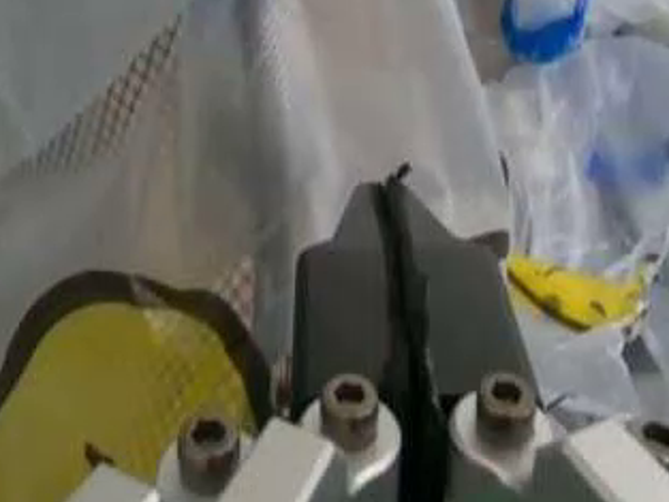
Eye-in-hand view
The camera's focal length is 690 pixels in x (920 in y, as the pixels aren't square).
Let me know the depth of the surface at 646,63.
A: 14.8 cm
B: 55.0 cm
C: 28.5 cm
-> B
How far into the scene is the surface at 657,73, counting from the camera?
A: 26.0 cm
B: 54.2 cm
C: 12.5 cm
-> B
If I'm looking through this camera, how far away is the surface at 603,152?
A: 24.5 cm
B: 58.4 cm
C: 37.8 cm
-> B
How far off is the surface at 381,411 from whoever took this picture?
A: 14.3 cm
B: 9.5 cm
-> B
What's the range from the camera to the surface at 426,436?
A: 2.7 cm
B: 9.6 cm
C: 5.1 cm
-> B
